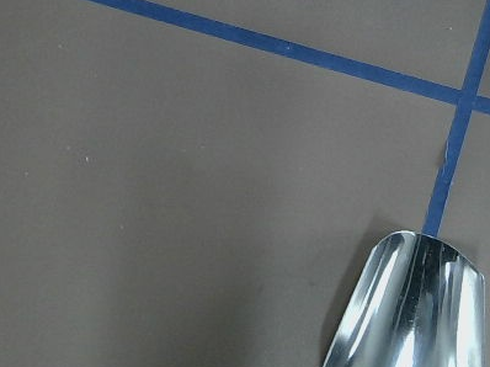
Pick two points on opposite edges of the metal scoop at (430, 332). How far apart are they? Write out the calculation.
True size: about 8.8 cm
Endpoints: (336, 332), (483, 332)
Apparent size = 483 - 336 = 147 px
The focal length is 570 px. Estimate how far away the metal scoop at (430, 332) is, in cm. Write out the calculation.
Distance = focal length * true size / apparent size = 570 * 8.8 / 147 = 34.1 cm
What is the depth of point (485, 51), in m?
0.36
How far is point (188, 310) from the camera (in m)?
0.35
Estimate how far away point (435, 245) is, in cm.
34.7
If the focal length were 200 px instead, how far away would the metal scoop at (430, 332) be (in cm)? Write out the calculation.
Distance = focal length * true size / apparent size = 200 * 8.8 / 147 = 12.0 cm
